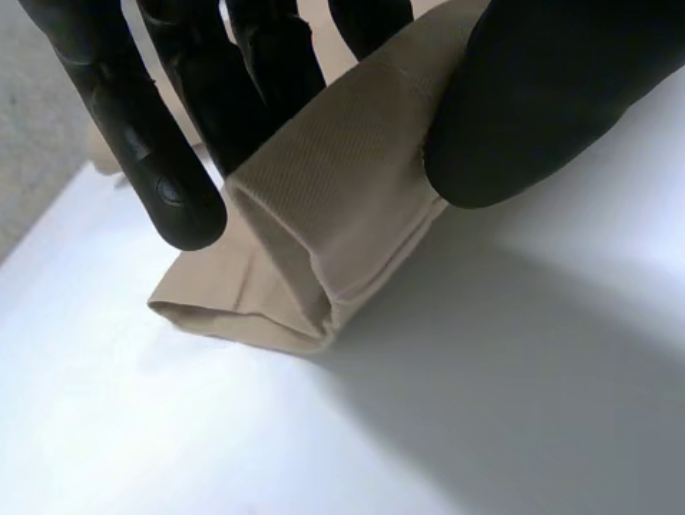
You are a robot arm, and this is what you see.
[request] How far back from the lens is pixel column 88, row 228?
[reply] Its depth is about 514 mm.
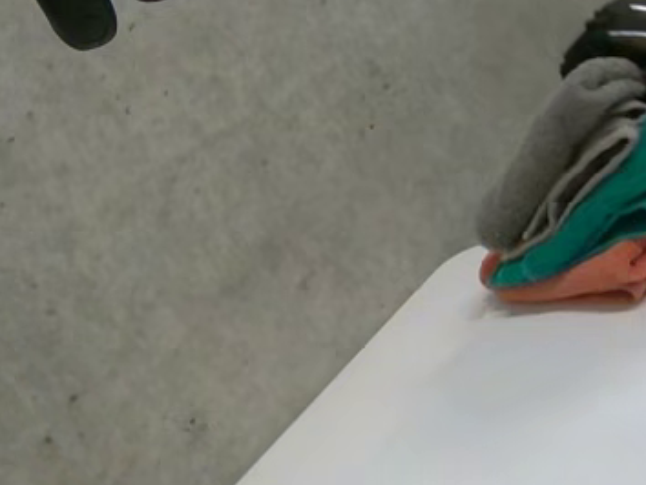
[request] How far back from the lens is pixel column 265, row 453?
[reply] Its depth is about 754 mm.
